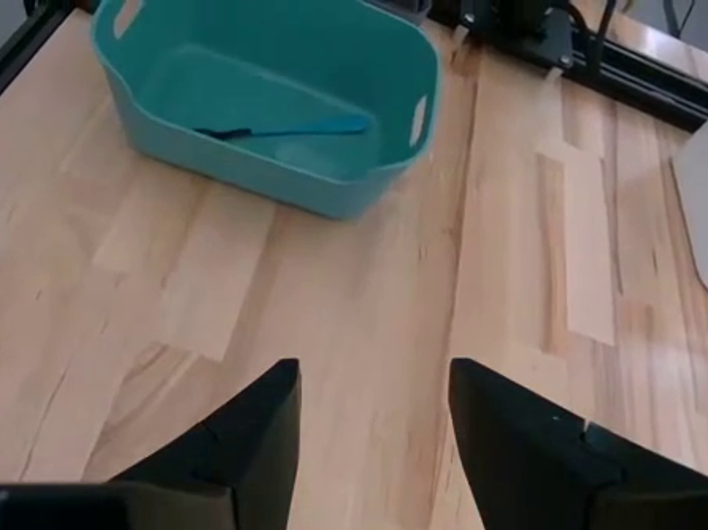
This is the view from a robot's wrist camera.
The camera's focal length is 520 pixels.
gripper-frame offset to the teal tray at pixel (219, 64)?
0.101 m to the left / 0.080 m up / 0.342 m forward

